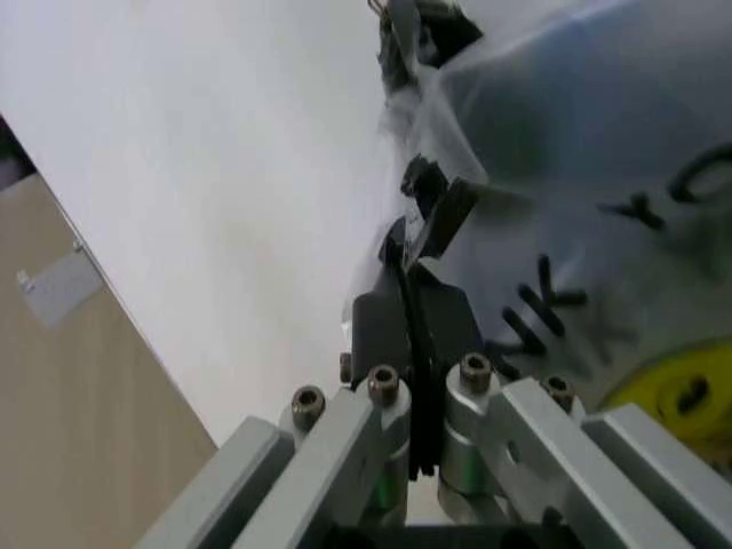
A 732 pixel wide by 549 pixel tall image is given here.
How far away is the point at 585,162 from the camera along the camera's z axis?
0.602 ft

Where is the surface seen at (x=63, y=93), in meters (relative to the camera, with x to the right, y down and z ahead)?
(-0.477, -0.219, 0.584)

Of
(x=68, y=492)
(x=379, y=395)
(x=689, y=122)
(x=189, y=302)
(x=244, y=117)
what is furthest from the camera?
(x=68, y=492)

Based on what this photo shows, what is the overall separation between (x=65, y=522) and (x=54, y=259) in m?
0.972

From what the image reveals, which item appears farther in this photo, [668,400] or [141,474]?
[141,474]

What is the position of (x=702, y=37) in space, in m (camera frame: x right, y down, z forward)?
(0.140, -0.074, 0.152)

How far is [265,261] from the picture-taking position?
0.446 m

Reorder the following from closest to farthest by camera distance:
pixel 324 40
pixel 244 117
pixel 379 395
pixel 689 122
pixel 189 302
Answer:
pixel 379 395
pixel 689 122
pixel 324 40
pixel 244 117
pixel 189 302

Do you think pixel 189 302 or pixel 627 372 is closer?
pixel 627 372

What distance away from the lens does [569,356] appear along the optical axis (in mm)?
217

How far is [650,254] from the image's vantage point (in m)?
0.183

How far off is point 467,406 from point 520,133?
0.465ft

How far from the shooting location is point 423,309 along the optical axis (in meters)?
0.114

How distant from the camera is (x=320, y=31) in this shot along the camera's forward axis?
280 millimetres

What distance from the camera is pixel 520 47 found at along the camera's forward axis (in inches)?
7.07

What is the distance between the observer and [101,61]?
48.4 centimetres

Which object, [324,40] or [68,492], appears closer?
[324,40]

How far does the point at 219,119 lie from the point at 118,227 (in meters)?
0.413

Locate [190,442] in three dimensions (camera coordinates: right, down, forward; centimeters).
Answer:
(-95.8, 68.7, 204.6)

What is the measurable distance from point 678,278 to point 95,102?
2.228 ft

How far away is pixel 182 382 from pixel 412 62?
2.683 feet

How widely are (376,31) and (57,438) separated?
2167 mm

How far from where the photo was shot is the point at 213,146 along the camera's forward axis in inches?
16.44
